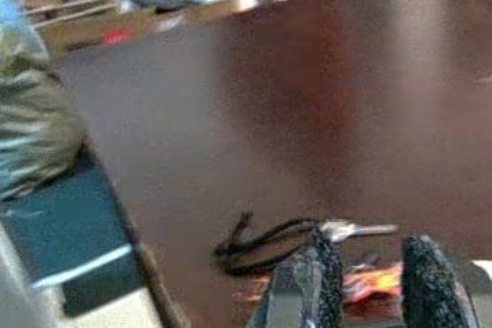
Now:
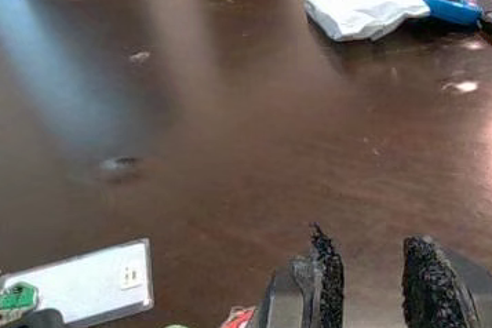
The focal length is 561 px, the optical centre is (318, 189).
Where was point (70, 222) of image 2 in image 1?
[478, 226]
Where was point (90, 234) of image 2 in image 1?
out of view
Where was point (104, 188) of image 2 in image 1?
out of view
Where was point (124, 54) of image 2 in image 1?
[472, 72]
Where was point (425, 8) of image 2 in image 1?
out of view
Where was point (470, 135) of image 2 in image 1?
out of view
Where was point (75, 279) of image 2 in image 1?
out of view
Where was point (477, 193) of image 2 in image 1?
out of view
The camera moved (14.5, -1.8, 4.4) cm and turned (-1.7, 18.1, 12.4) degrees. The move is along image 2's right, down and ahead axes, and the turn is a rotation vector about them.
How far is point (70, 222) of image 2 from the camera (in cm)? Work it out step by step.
In image 1: (478, 226)
Lens distortion: small
Corrected for the turn = (478, 226) rotated by (1.7, -18.1, -12.4) degrees = (300, 193)
Disparity in x = 300 - 70 = 230 px
Pixels from centre = 300 - 318 = -18 px
Depth = (focal length × move right - pixels from centre × move ahead) / disparity = (561 × 14.5 - (-18) × 4.4) / 230 = (8134.5 - (-79.2)) / 230 = 8213.7 / 230 = 35.7 cm
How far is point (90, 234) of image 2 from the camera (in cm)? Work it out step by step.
In image 1: out of view, so can't triangulate
Depth by eye ≈ 34.2 cm
